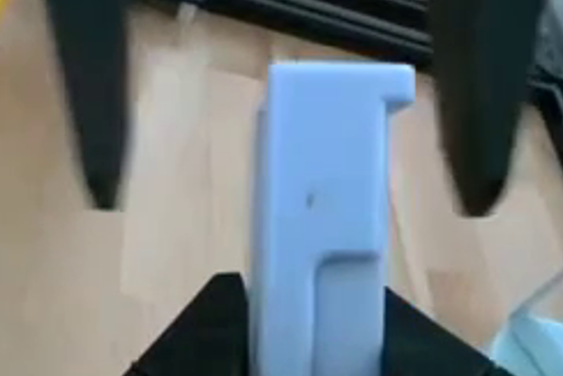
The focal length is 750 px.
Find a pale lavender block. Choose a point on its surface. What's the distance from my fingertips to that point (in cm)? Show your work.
Where the fingertips would meet: at (301, 308), depth ≈ 10.9 cm
Pale lavender block: at (317, 277), depth ≈ 8.2 cm
Ahead = object depth - fingertip depth = 8.2 - 10.9 = -2.7 cm
Right of the fingertips ≈ -0.1 cm
Down from the fingertips ≈ -0.8 cm
Total distance = √(ahead² + right² + down²) = √((-2.7)² + (-0.1)² + (-0.8)²) = 2.8 cm
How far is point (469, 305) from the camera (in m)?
0.455
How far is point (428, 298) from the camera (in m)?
0.446
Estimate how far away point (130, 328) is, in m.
0.366
